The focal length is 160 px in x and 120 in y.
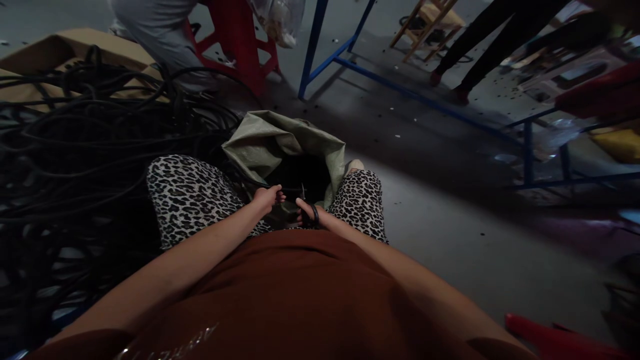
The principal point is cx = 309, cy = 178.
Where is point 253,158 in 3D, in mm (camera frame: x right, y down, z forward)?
(-194, -93, 551)

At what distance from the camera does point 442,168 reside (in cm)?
109.0

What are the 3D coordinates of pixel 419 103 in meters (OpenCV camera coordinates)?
(0.869, -0.789, 1.247)

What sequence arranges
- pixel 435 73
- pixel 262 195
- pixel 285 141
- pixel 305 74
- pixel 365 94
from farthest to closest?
pixel 435 73 > pixel 365 94 > pixel 305 74 > pixel 285 141 > pixel 262 195

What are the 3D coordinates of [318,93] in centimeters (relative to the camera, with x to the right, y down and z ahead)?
(6.2, -78.0, 109.2)

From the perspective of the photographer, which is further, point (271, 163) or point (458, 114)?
point (458, 114)

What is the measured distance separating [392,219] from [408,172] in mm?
418

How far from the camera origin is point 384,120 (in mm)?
1121

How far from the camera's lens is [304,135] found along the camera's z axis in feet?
1.828

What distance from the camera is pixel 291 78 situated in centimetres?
108.4

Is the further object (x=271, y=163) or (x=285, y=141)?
(x=271, y=163)

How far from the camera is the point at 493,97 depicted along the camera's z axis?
1.457 metres

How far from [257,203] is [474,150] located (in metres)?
1.660

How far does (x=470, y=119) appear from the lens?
1304 mm

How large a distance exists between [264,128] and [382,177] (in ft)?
2.653

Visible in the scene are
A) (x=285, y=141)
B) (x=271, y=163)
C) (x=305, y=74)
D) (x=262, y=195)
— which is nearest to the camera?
(x=262, y=195)

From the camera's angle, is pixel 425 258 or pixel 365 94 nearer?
pixel 425 258

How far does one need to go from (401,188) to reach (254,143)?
90.3 cm

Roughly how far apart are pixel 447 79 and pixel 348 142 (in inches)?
48.98

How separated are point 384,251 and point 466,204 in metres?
1.201

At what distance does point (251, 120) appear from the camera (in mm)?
472

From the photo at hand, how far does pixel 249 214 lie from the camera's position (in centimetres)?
33.0

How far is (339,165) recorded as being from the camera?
1.822 feet
